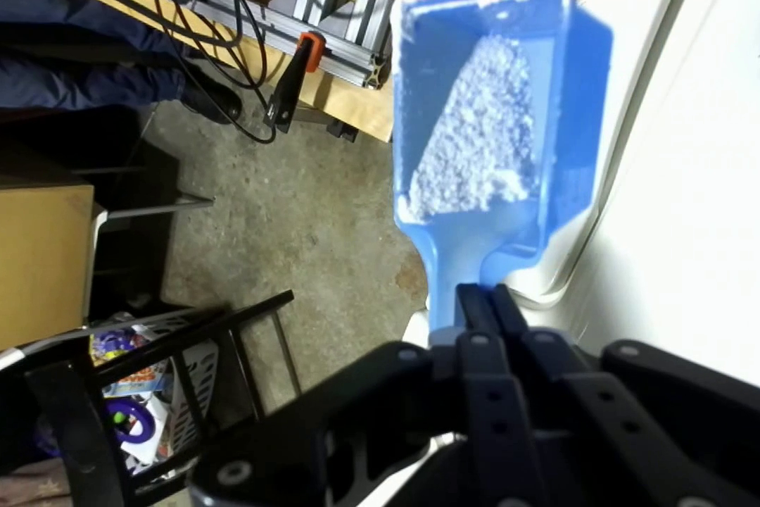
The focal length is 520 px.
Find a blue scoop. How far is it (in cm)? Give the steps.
Pixel: (499, 71)
Edge pixels: (394, 165), (595, 165)
Size in pixels = 595 - 394 = 201 px
Real size ~ 6.5 cm
Distance = focal length * real size / size in pixels = 520 * 6.5 / 201 = 16.8 cm
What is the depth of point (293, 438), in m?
0.093
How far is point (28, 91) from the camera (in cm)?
118.5
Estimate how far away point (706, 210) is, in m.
0.328
